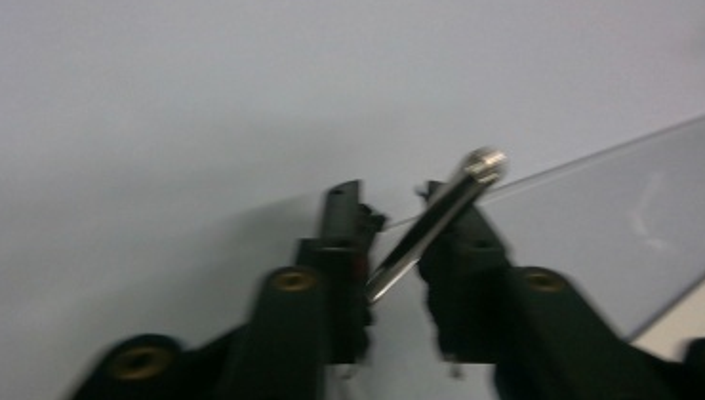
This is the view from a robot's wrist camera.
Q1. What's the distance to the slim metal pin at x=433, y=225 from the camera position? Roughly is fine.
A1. The range from the camera to the slim metal pin at x=433, y=225 is 8 cm.

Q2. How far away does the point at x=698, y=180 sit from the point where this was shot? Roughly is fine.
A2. The z-distance from the camera to the point at x=698, y=180 is 18 cm.

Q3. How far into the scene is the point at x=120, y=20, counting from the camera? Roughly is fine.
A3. The depth of the point at x=120, y=20 is 14 cm.

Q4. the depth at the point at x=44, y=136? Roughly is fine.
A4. The depth of the point at x=44, y=136 is 12 cm.

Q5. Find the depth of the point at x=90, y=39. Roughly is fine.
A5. The point at x=90, y=39 is at a depth of 14 cm.

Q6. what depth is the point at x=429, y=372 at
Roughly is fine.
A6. Measured from the camera, the point at x=429, y=372 is 11 cm away.

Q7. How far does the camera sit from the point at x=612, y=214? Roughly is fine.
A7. The point at x=612, y=214 is at a depth of 16 cm.

